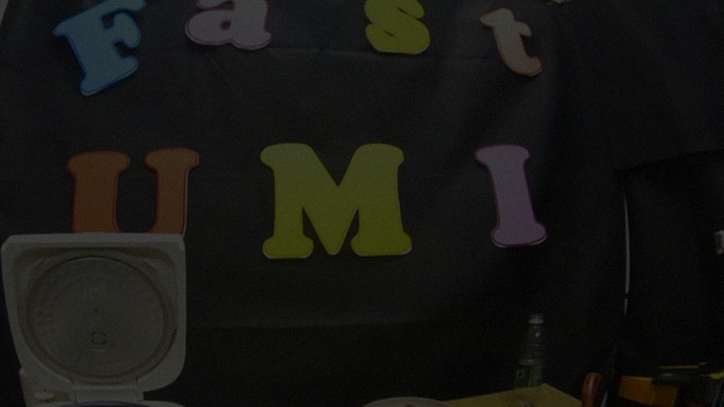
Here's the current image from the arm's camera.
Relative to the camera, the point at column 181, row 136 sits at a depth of 89 cm.
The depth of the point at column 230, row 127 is 93 cm.
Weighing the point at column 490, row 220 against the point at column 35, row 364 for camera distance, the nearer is the point at column 35, row 364.
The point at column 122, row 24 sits 88 cm from the camera.
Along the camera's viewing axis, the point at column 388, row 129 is 104 cm out.
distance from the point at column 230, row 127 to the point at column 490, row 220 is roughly 70 cm
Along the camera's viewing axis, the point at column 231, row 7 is 99 cm out.
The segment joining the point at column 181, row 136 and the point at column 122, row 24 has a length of 44 cm.
